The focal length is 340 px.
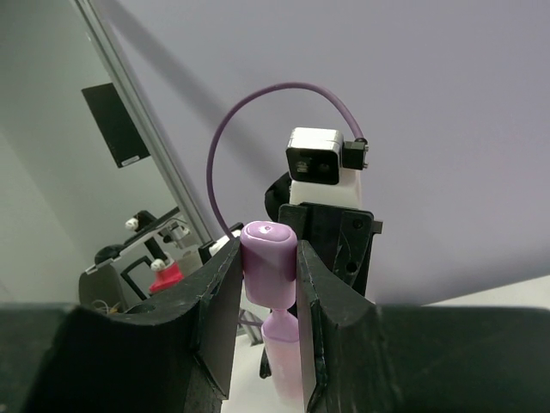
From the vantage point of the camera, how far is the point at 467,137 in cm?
64.1

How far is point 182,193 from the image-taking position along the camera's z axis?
0.75 m

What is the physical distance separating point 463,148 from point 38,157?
106.84 inches

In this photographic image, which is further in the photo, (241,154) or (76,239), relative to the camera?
(76,239)

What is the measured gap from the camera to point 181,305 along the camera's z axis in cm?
7.6

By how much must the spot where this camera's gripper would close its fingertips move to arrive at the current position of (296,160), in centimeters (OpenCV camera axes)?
(1.6, -5.4, 11.9)

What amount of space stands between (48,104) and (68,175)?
490 mm

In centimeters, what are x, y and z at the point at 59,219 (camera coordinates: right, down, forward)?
(-167.6, 11.9, 251.0)

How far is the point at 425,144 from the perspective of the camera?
65.5 centimetres

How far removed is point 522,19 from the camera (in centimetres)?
56.4

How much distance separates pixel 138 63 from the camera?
0.68 meters

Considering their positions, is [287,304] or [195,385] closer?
[195,385]

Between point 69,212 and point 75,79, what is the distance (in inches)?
37.54

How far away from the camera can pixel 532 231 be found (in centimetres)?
68.2

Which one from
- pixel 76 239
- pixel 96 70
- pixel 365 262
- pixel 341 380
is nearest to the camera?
pixel 341 380

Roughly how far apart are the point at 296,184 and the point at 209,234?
537 mm

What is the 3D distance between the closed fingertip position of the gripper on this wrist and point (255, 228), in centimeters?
1.7

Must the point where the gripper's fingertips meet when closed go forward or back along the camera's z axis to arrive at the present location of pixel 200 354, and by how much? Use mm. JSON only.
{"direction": "back", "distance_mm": 79}

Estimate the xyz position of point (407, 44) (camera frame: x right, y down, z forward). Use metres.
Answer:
(0.224, -0.285, 0.598)

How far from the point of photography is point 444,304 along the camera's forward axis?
0.72 metres

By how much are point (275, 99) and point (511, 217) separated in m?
0.54

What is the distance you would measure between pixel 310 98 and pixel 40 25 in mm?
2278

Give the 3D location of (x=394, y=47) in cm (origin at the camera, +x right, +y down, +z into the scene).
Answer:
(20.0, -28.1, 60.2)

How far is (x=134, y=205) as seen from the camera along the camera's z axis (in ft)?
7.71

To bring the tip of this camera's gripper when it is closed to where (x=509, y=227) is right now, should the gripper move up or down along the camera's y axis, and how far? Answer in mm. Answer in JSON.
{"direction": "down", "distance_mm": 29}

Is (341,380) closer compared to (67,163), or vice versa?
(341,380)

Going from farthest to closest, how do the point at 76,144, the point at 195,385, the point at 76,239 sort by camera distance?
the point at 76,239 > the point at 76,144 > the point at 195,385
